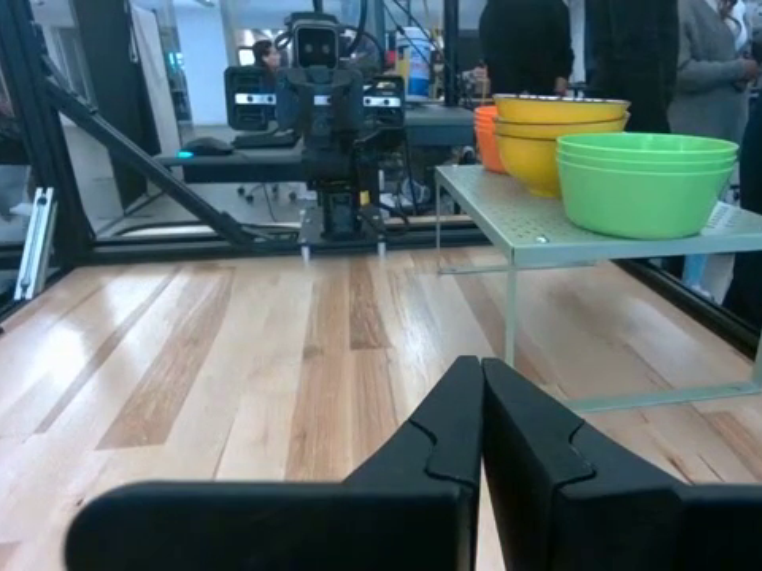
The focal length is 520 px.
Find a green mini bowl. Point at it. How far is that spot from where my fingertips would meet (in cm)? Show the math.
Where the fingertips would meet: at (488, 378), depth ≈ 10.9 cm
Green mini bowl: at (627, 205), depth ≈ 32.9 cm
Forward = object depth - fingertip depth = 32.9 - 10.9 = 22.0 cm
Right of the fingertips ≈ 11.1 cm
Down from the fingertips ≈ -7.3 cm
Total distance = √(forward² + right² + down²) = √(22.0² + 11.1² + (-7.3)²) = 25.7 cm
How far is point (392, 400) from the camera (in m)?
0.408
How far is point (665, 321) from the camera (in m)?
0.538
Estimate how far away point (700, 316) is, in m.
0.536
